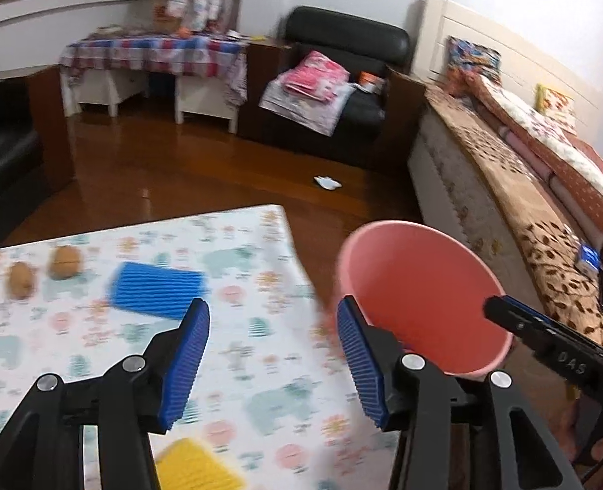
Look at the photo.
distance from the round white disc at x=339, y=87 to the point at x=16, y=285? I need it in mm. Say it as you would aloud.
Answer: Not in view
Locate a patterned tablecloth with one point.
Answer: x=28, y=348
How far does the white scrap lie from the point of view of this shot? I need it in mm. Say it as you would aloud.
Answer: One thousand four hundred fifteen millimetres
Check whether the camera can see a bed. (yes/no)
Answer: Yes
